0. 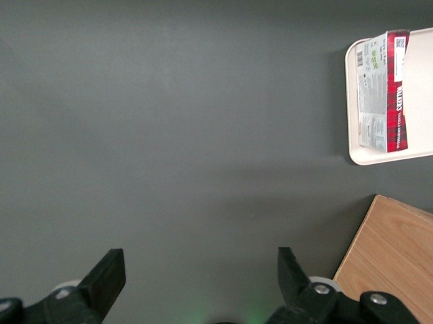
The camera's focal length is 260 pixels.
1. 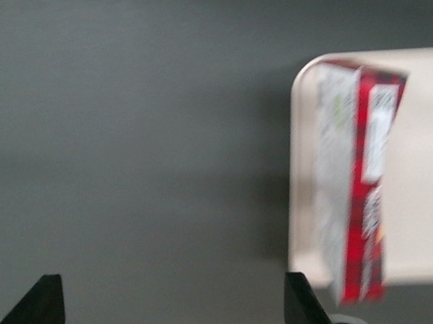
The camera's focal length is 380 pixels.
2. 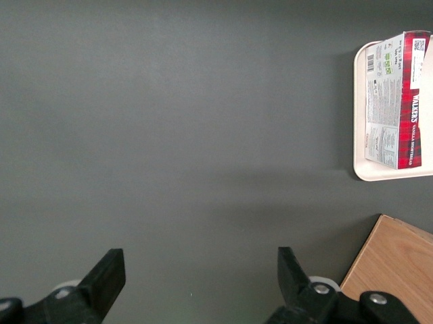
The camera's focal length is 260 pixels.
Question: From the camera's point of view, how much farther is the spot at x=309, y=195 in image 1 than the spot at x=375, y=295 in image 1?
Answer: 7.7 cm more distance.

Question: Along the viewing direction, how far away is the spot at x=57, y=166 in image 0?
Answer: Somewhere near 59.8 cm.

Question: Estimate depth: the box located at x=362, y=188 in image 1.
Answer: Around 31.4 cm.

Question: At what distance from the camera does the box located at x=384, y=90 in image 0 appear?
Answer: Approximately 47.0 cm.

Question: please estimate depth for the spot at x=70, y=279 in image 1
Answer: It's roughly 45.8 cm from the lens.

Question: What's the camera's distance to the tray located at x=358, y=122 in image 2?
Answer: 51.5 cm from the camera.

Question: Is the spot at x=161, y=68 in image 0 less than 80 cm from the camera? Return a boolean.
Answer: true

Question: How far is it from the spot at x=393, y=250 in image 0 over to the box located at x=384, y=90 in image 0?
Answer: 30.7 cm

